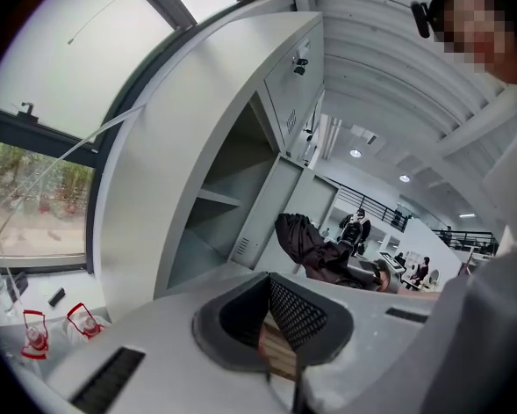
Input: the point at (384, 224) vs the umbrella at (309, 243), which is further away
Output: The point at (384, 224).
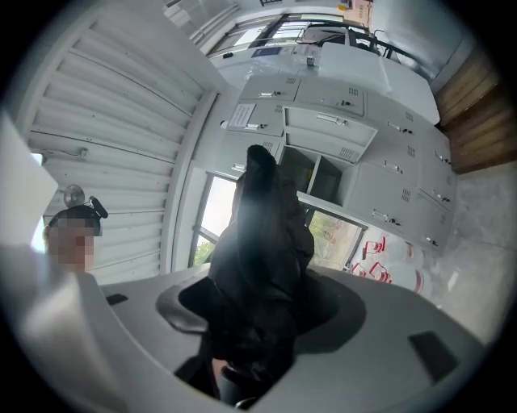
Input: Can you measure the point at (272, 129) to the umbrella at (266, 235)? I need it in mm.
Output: 800 millimetres.
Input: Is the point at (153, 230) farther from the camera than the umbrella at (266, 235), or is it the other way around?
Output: The point at (153, 230).
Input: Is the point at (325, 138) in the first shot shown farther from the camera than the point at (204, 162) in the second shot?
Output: Yep.
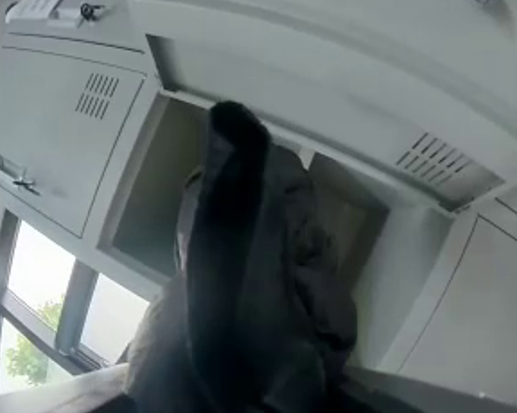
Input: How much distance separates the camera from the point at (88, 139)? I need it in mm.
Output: 360 millimetres.
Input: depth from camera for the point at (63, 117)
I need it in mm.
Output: 367 millimetres.
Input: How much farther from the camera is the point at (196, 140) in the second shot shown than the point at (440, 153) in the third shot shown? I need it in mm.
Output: 1254 millimetres.
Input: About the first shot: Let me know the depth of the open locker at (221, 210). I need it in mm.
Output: 494 millimetres.
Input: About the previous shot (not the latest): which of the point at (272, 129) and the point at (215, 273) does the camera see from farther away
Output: The point at (272, 129).
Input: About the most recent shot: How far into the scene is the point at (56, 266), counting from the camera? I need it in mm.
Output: 1202 millimetres.
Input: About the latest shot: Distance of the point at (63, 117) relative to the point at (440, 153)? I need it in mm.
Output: 517 millimetres.
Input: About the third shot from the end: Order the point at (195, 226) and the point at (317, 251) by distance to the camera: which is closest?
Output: The point at (317, 251).
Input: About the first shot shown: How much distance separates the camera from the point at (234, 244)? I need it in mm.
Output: 438 millimetres.
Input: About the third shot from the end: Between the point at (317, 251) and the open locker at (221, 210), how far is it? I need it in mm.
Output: 378 millimetres.
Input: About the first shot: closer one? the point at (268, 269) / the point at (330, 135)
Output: The point at (268, 269).
